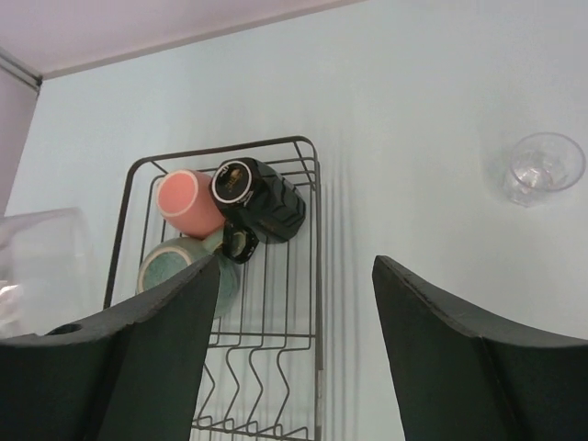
**If the hand sits mid-frame, which side of it, right or left, has less room to spare because of the pink mug located at (186, 206)?**
left

**Nudging the pink mug located at (186, 206) sideways with fingers on its right side in the camera's view: away from the gripper or toward the gripper?**
away from the gripper

